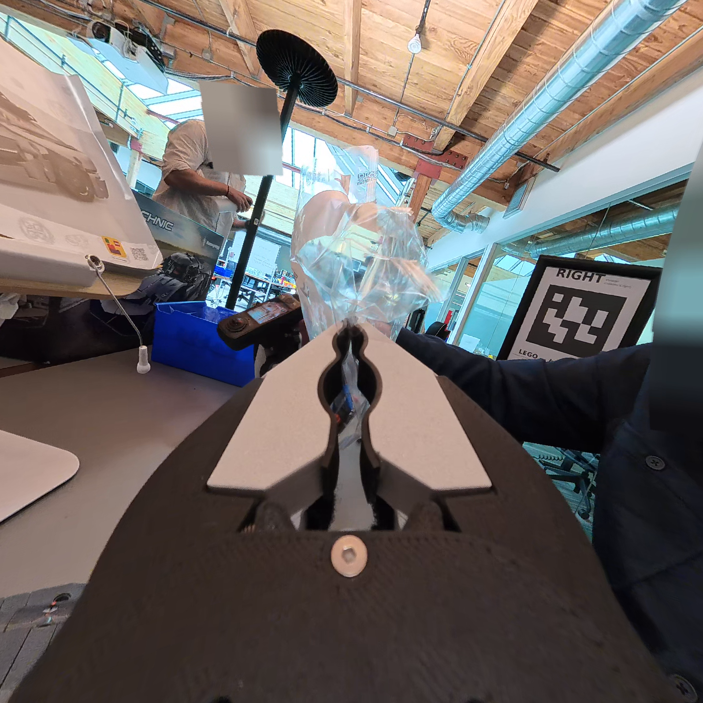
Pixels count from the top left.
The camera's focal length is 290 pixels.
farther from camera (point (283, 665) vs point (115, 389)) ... point (115, 389)
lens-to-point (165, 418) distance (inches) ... 14.5
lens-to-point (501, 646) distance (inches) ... 1.6
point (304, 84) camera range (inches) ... 58.3
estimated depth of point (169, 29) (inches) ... 142.1
